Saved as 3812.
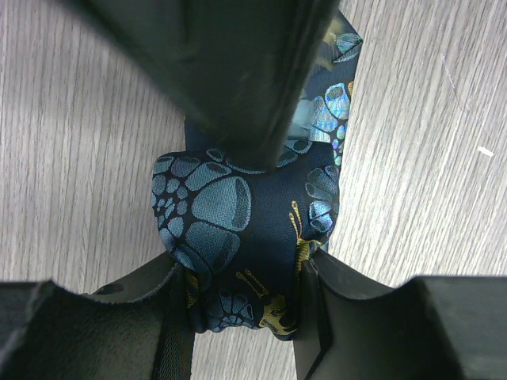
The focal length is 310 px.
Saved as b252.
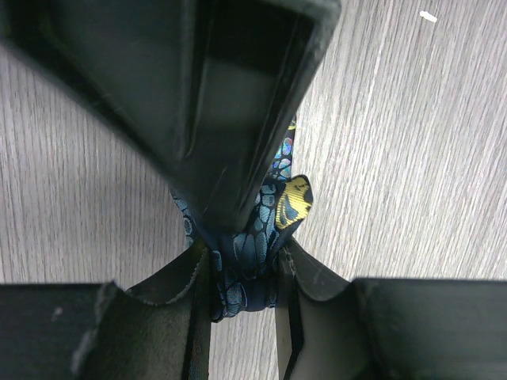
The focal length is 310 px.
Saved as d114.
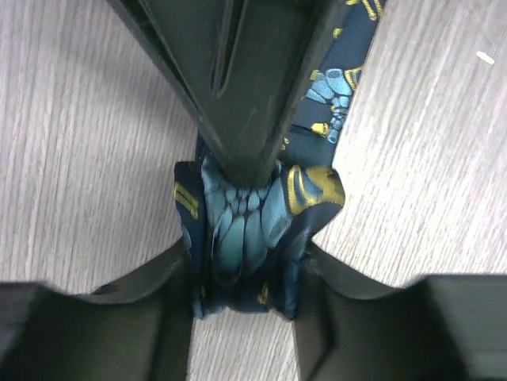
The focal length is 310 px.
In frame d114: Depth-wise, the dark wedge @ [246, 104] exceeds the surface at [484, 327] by 55mm.
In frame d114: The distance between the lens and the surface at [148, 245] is 155mm.
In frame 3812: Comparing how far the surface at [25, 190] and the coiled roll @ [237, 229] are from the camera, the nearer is the coiled roll @ [237, 229].
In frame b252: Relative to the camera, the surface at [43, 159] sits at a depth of 136mm.
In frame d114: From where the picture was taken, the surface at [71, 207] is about 149mm away.
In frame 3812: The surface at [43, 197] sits 152mm from the camera.
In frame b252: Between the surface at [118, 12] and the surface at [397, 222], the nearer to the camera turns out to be the surface at [118, 12].
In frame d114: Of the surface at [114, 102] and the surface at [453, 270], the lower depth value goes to the surface at [114, 102].
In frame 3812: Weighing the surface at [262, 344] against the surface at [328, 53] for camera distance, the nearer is the surface at [328, 53].
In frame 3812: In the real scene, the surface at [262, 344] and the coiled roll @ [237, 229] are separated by 107mm, point to point.
